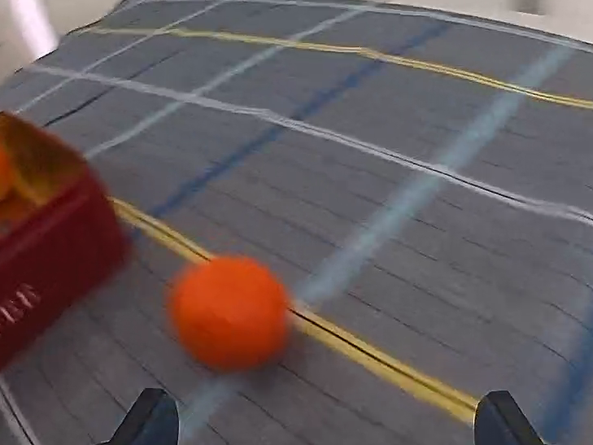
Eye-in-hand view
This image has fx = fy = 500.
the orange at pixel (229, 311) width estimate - 40mm
